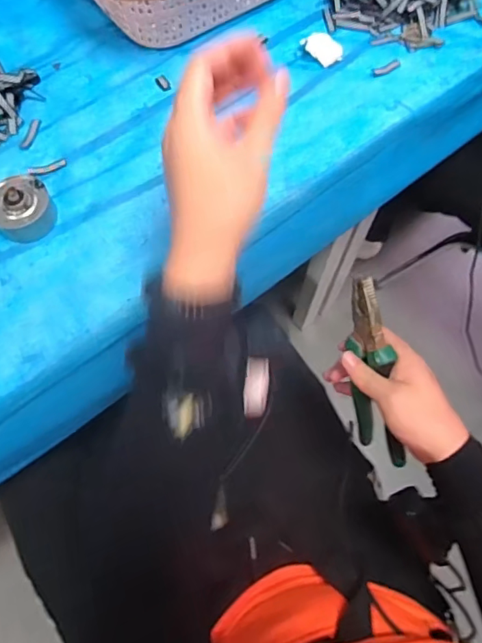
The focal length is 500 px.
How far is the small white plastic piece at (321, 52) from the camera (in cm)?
58.9
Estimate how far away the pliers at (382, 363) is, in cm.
49.8
